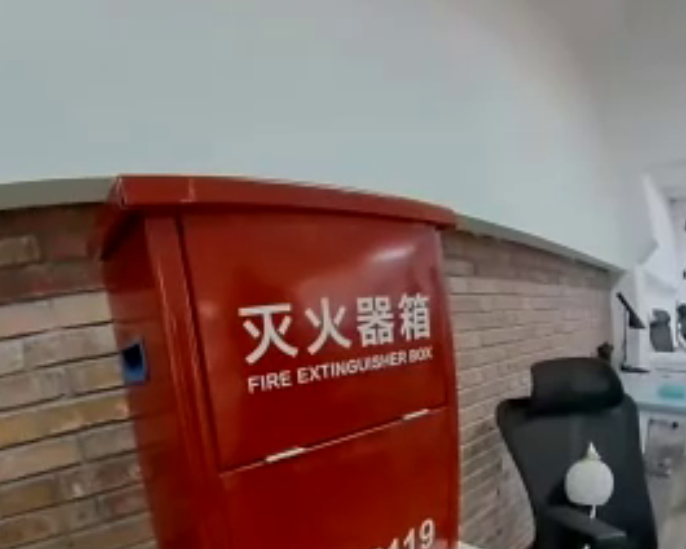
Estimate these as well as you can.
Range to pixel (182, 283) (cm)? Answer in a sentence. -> Its depth is about 25.8 centimetres.
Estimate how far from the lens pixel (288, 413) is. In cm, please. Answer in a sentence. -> I'd say 28.9 centimetres.
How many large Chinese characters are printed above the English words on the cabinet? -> Four characters.
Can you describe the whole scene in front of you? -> I see a red metal fire extinguisher box with white Chinese and English lettering, standing in front of a brick wall with a plain pale wall above it. To the right there is a black office chair with a headrest and a small pale round object in front of its backrest. Farther back on the right is part of a desk in a bright room.
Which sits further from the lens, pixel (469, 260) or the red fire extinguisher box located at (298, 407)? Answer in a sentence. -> I'd go with pixel (469, 260).
